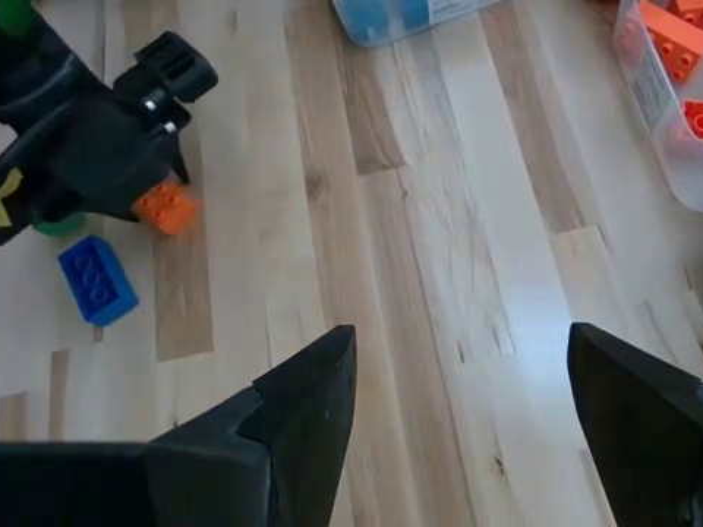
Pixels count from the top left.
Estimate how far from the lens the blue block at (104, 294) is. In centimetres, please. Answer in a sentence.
In camera coordinates, the blue block at (104, 294) has a depth of 35.8 centimetres.

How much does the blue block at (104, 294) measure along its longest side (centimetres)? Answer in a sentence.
The longest side of the blue block at (104, 294) is approximately 6.7 centimetres.

